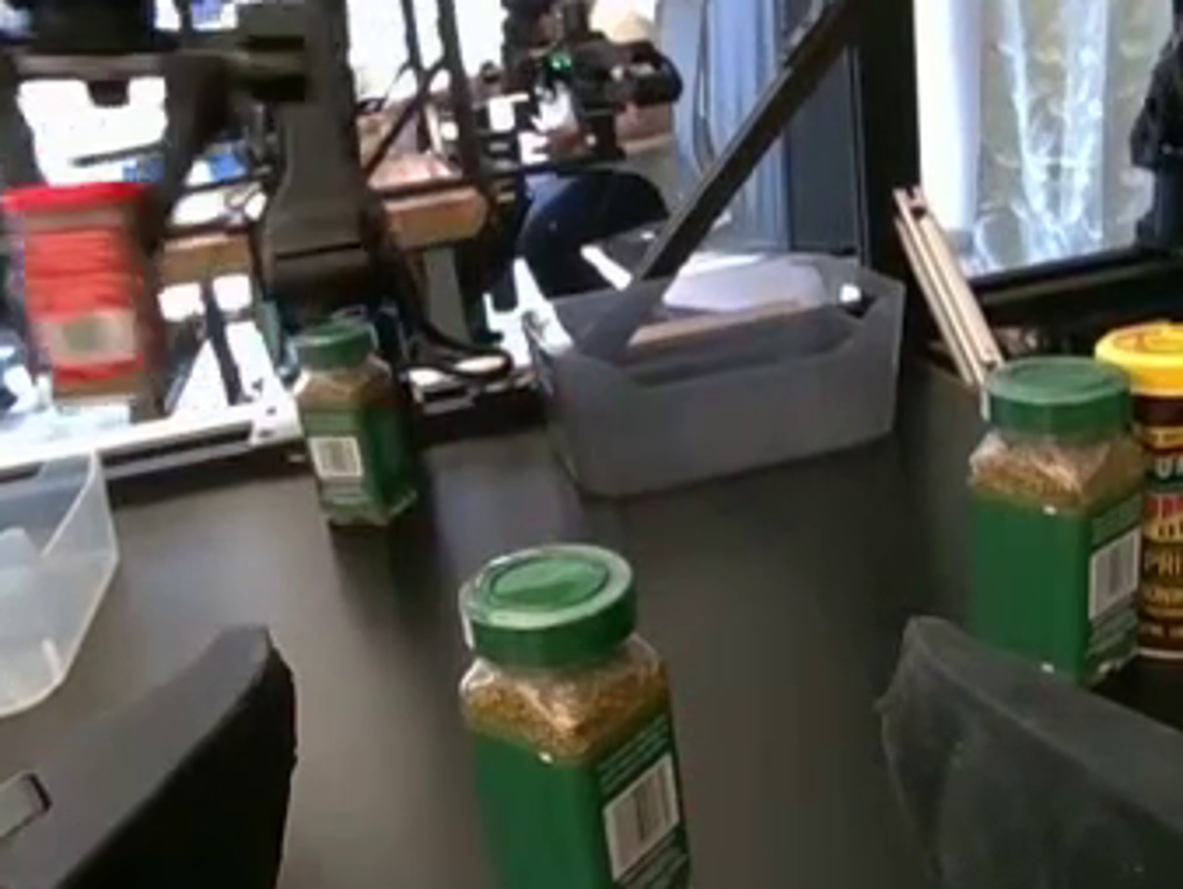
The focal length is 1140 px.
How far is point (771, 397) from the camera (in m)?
0.648
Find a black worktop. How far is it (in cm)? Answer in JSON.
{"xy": [824, 617], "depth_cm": 49.9}
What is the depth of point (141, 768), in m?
0.075
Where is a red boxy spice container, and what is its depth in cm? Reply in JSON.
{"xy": [82, 288], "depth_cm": 41.7}
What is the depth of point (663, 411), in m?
0.647
